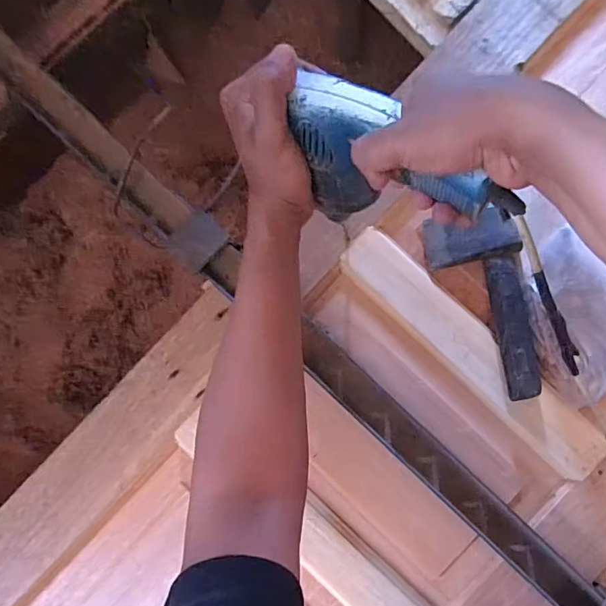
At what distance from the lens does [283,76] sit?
1.169ft

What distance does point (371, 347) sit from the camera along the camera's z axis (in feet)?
1.990

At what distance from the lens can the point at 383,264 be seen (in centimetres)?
61.9

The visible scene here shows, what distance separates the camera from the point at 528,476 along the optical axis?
0.531m

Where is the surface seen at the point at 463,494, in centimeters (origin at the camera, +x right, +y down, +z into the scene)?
(20.1, 24.0, 54.3)

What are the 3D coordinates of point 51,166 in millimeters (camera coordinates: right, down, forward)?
(-584, -305, 1414)

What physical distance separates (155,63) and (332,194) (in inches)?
45.64

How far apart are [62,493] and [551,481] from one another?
627mm

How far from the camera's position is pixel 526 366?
1.749ft

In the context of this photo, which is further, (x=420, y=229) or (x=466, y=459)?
(x=420, y=229)

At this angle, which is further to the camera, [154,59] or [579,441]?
[154,59]

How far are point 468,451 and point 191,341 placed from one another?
38.5 centimetres

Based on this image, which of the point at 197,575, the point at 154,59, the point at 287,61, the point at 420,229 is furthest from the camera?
the point at 154,59

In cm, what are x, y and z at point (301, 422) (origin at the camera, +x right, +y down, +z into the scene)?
(0.3, 9.7, 37.6)

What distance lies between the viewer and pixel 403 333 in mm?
609

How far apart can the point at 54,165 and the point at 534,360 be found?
1.283 meters

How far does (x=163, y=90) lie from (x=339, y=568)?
50.57 inches

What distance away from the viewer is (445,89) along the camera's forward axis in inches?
10.85

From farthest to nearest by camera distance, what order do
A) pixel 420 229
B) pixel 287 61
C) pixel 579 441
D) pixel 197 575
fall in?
pixel 420 229 → pixel 579 441 → pixel 287 61 → pixel 197 575

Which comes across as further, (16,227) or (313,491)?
(16,227)

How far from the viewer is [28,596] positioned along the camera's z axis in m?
0.662

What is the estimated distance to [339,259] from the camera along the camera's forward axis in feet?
2.098

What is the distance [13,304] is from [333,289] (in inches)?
43.76
